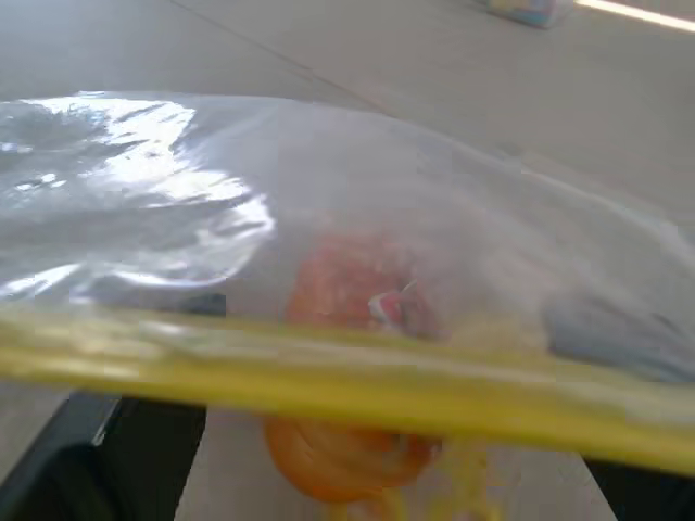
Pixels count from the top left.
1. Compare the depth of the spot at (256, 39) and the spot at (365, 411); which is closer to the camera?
the spot at (365, 411)
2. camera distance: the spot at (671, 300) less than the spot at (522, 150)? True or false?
true
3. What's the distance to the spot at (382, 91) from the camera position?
0.240 metres
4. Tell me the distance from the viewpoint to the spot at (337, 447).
0.092 metres
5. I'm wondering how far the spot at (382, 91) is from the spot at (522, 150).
0.083 metres
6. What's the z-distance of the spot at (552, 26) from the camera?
0.321 metres
